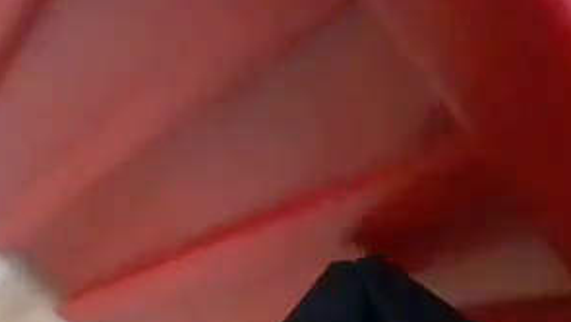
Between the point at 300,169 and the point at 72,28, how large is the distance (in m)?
0.047

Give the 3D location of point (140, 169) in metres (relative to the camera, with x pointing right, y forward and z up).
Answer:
(-0.029, 0.127, -0.002)

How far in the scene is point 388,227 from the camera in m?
0.096

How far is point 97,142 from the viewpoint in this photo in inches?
5.05

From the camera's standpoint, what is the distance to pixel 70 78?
0.120 m

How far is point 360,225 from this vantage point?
0.099 metres

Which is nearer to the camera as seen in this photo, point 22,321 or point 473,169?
point 473,169

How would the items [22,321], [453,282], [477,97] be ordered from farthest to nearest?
1. [22,321]
2. [453,282]
3. [477,97]

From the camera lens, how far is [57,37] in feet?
0.374

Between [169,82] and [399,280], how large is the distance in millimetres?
49

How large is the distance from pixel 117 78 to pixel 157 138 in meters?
0.013

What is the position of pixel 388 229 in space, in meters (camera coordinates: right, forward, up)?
(0.016, 0.097, -0.011)

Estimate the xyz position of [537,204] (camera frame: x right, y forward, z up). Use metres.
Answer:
(0.030, 0.075, -0.005)

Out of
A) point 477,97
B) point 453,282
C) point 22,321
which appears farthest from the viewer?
point 22,321

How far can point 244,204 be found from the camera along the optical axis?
0.378ft

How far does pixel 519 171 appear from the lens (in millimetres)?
73

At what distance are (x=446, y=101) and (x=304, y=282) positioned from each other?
5.7cm

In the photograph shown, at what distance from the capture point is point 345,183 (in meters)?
0.096

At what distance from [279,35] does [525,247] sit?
0.044 meters

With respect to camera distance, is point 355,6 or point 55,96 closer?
point 355,6

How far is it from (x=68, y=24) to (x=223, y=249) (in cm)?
5.0

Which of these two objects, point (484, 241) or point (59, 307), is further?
point (59, 307)

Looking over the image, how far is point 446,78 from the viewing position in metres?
0.071
